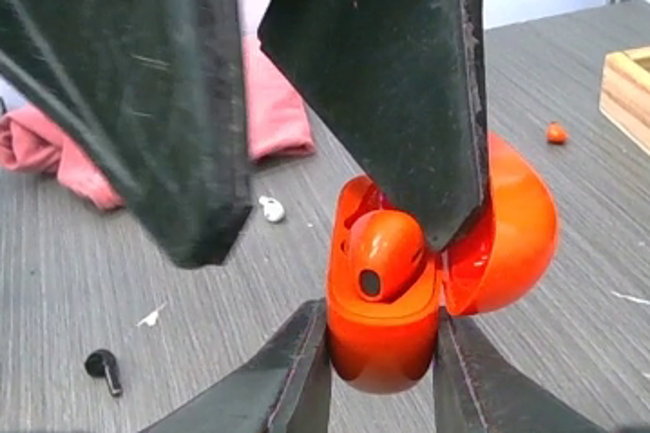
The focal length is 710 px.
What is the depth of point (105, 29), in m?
0.095
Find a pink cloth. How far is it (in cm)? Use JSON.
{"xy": [29, 142], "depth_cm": 55.3}
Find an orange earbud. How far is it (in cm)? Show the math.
Location: (388, 247)
Endpoints: (348, 256), (424, 256)
Apparent size = 424 - 348 = 76 px
Real size ≈ 1.3 cm
Distance from the camera = focal length × real size / apparent size = 710 × 1.3 / 76 = 12.1 cm
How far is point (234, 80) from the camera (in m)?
0.086
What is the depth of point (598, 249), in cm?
46.7
